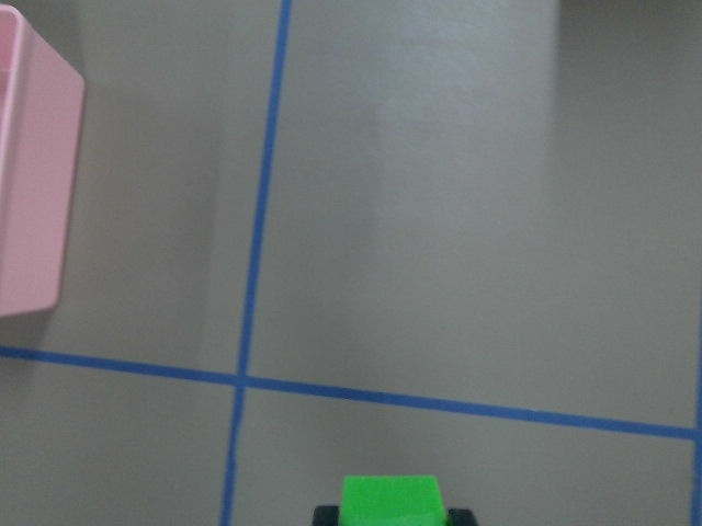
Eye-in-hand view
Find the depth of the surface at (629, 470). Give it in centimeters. 43.7 centimeters
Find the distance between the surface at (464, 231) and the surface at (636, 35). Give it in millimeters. 241 millimeters
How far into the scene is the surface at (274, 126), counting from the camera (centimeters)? 47.3 centimeters
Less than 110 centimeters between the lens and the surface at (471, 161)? yes
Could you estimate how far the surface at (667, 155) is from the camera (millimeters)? 454 millimeters
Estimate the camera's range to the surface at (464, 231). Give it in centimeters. 45.7 centimeters
